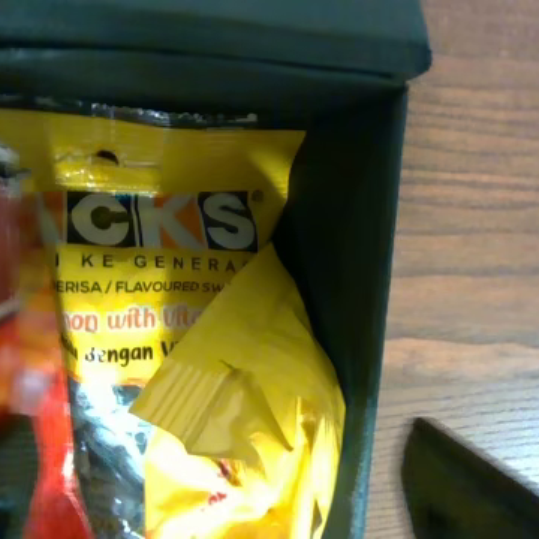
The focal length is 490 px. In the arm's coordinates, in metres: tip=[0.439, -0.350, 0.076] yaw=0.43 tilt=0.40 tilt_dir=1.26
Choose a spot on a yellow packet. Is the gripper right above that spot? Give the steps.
Yellow packet: pixel (238, 402)
Where the gripper would land: (199, 422)
Gap right in the image ≈ 0.009 m
Gap up in the image ≈ 0.003 m
Image right, in the arm's axes = (cos(yaw), sin(yaw)) = (cos(0.43), sin(0.43)) = (0.909, 0.417)
Image up, in the arm's axes = (-sin(yaw), cos(yaw)) = (-0.417, 0.909)
Move = gap right · image right + gap up · image up = 0.009 · (0.909, 0.417) + 0.003 · (-0.417, 0.909) = (0.007, 0.006) m
Goal = tip + move = (0.439, -0.350) + (0.007, 0.006) = (0.446, -0.344) m
Distance to move = √(0.007² + 0.006²) = 0.009 m
Lined up (within 0.02 m)? 0.009 < 0.02, so yes
